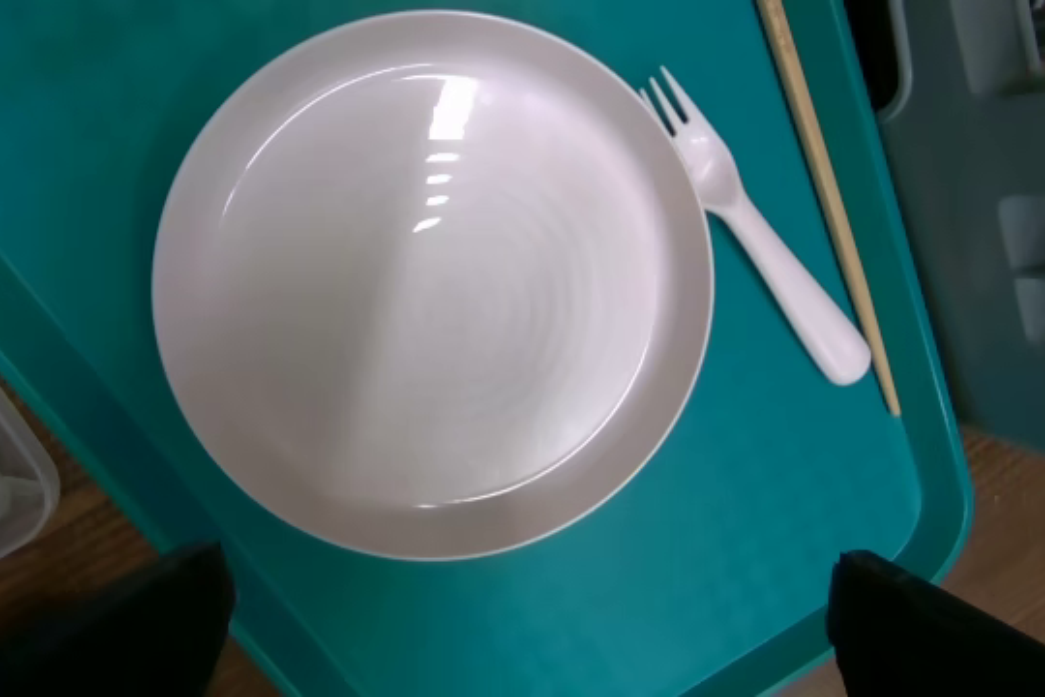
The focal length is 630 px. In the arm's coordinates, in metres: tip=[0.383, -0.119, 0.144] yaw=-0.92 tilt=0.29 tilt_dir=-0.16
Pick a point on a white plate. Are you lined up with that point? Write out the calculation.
White plate: at (434, 270)
Where the gripper would land: (445, 344)
Error right in the image ≈ -0.003 m
Error up in the image ≈ 0.027 m
Image right, in the arm's axes = (cos(yaw), sin(yaw)) = (cos(-0.92), sin(-0.92)) = (0.606, -0.796)
Image up, in the arm's axes = (-sin(yaw), cos(yaw)) = (0.796, 0.606)
Move = error right × image right + error up × image up = -0.003 × (0.606, -0.796) + 0.027 × (0.796, 0.606) = (0.020, 0.019) m
Target = tip + move = (0.383, -0.119) + (0.020, 0.019) = (0.403, -0.100) m
Distance to move = √(0.020² + 0.019²) = 0.028 m
Lined up (within 0.02 m)? 0.028 ≥ 0.02, so no
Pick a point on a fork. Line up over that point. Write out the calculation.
Fork: at (829, 335)
Where the gripper would land: (445, 344)
Error right in the image ≈ 0.158 m
Error up in the image ≈ -0.002 m
Image right, in the arm's axes = (cos(yaw), sin(yaw)) = (cos(-0.92), sin(-0.92)) = (0.606, -0.796)
Image up, in the arm's axes = (-sin(yaw), cos(yaw)) = (0.796, 0.606)
Move = error right × image right + error up × image up = 0.158 × (0.606, -0.796) + (-0.002) × (0.796, 0.606) = (0.094, -0.127) m
Target = tip + move = (0.383, -0.119) + (0.094, -0.127) = (0.477, -0.246) m
Distance to move = √(0.094² + (-0.127)²) = 0.158 m
Lined up before moving (within 0.02 m)? 0.158 ≥ 0.02, so no
